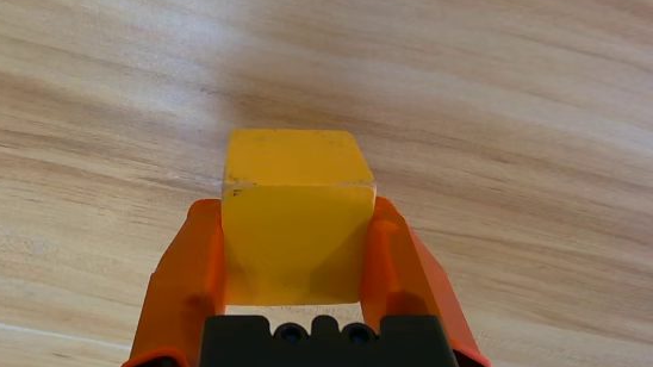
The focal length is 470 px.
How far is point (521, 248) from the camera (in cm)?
20.4
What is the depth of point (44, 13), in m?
0.16
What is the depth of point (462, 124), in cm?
17.7
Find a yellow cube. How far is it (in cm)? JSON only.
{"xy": [299, 186], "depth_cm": 12.0}
